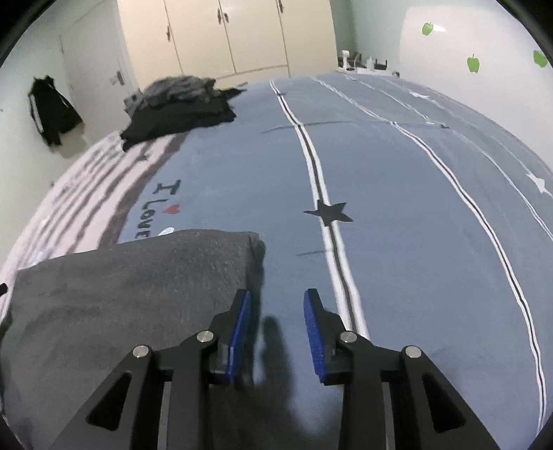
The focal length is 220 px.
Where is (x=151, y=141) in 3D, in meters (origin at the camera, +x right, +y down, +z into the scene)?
(-0.321, -0.222, 0.469)

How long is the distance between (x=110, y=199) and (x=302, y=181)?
1.012 feet

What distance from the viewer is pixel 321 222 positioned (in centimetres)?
18.3

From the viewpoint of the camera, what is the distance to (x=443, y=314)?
0.107 meters

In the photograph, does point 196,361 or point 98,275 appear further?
point 98,275

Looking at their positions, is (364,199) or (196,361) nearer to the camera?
(196,361)

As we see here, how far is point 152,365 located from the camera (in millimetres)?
56

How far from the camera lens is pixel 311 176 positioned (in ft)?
0.752

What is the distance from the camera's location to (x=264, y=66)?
1284mm

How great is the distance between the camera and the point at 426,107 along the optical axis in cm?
42.2

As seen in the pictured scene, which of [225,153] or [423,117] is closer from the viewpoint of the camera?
[225,153]

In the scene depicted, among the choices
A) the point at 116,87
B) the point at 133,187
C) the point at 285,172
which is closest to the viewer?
the point at 285,172

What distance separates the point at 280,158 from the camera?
26.6 centimetres

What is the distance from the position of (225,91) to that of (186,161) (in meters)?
0.506

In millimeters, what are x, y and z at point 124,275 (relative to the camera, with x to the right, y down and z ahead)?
(-132, 42, 152)

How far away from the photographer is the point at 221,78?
131.3 centimetres

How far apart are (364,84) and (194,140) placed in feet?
2.133

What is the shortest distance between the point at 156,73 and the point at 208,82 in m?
1.265

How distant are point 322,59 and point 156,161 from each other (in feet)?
5.046

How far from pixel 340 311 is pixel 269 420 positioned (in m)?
0.082

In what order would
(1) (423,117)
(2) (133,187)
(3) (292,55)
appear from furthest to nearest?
(3) (292,55), (1) (423,117), (2) (133,187)

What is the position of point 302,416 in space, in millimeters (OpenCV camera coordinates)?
(15, 105, 85)

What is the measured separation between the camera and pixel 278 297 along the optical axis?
0.468ft
